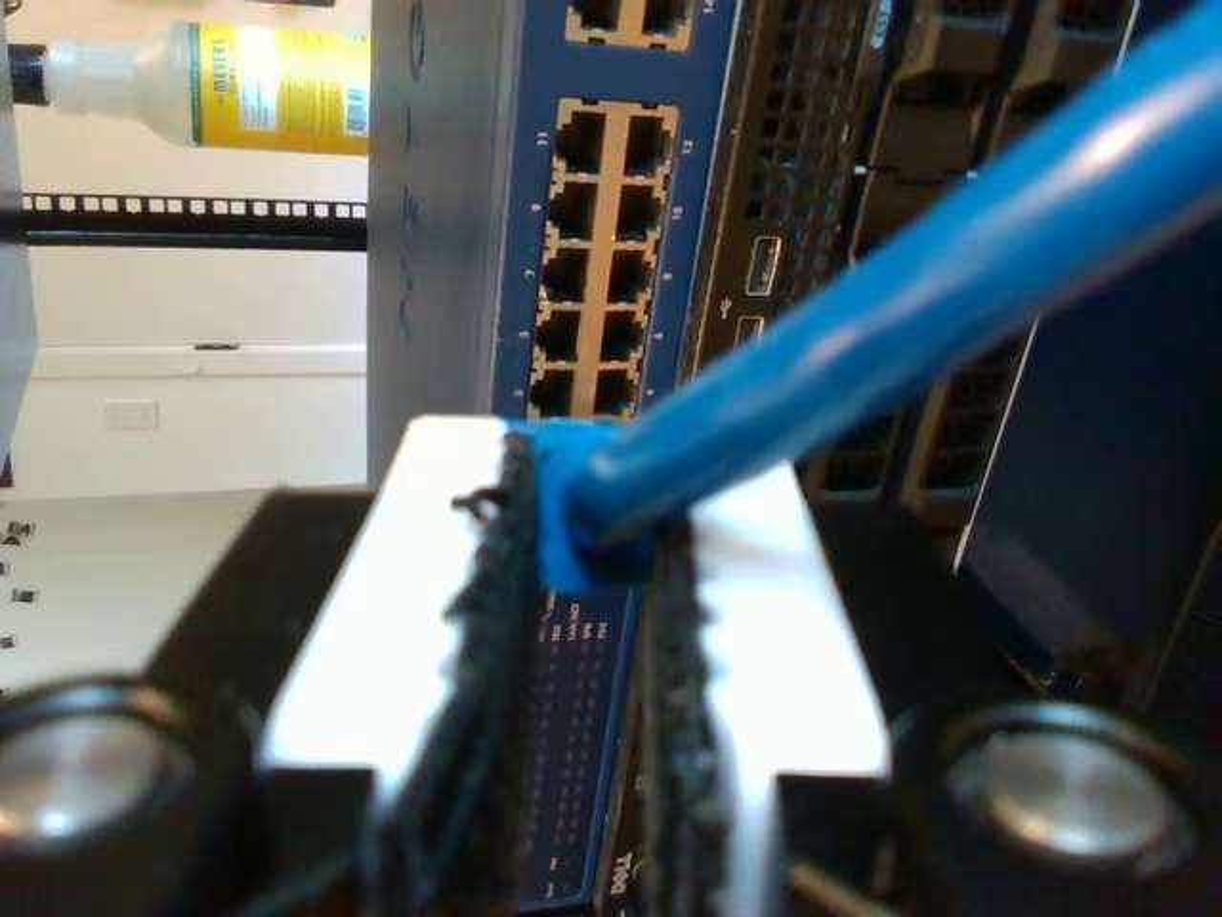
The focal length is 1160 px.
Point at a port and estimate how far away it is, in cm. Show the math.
Location: (766, 253)
Edge pixels: (757, 295), (770, 235)
Apparent span = √((770 - 757)² + (295 - 235)²) = 61 px
Actual span ≈ 1.4 cm
Distance = focal length · actual span / apparent span = 1160 · 1.4 / 61 = 26.6 cm
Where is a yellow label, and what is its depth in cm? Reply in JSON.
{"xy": [270, 86], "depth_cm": 67.8}
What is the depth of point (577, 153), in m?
0.245
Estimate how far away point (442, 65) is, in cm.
30.5
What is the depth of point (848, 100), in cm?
24.6
